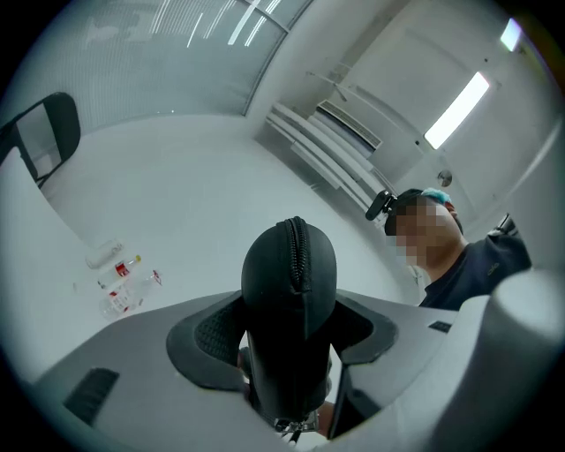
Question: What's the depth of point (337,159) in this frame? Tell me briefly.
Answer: The distance between the lens and point (337,159) is 1.43 meters.

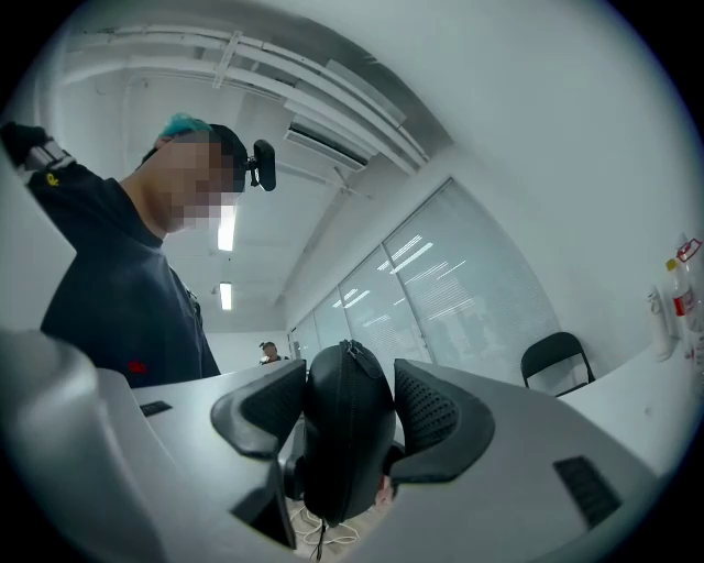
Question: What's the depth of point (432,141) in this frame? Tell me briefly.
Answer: The distance between the lens and point (432,141) is 1.46 meters.

